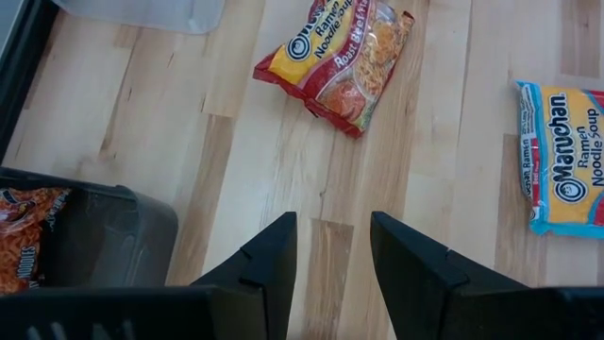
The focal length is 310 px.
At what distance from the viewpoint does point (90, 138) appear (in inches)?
12.18

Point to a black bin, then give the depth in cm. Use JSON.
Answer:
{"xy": [114, 246], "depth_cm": 28.6}

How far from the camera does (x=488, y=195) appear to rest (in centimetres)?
28.7

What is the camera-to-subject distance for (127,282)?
8.79 inches

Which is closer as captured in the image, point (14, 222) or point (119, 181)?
point (14, 222)

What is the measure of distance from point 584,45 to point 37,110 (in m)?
0.575

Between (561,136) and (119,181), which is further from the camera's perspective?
(119,181)

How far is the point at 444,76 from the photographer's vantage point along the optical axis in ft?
1.024

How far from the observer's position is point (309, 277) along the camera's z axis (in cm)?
27.8

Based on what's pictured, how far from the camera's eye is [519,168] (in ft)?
0.954

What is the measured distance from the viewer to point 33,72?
323 mm

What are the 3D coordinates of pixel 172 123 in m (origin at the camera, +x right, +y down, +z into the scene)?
(-0.135, -0.051, 0.311)

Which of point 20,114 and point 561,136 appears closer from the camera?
point 561,136

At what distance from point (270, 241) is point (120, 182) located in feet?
0.917

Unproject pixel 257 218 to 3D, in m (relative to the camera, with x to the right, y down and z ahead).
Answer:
(-0.045, 0.043, 0.290)

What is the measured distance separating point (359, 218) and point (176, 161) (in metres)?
0.188

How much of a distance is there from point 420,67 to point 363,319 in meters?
0.252

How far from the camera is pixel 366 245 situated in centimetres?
28.2
